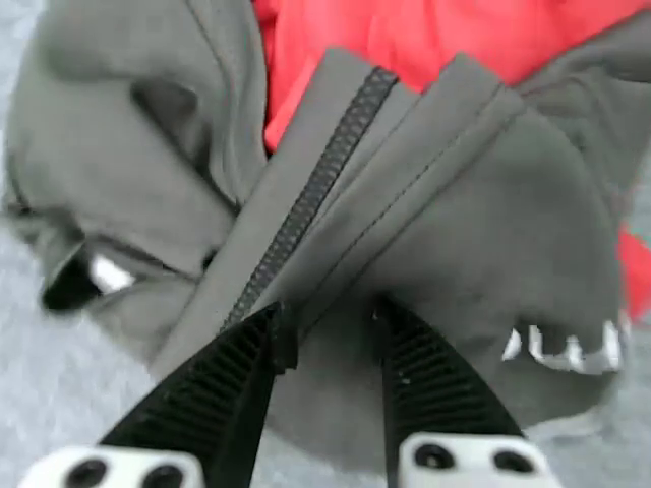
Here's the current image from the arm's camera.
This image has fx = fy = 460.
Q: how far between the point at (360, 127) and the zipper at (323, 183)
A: About 1.9 centimeters.
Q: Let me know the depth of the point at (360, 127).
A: About 13.1 centimeters.
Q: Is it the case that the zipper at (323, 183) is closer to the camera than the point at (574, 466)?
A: Yes.
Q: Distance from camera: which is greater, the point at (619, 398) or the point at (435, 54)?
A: The point at (619, 398).
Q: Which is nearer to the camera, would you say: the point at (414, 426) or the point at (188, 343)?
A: The point at (414, 426).
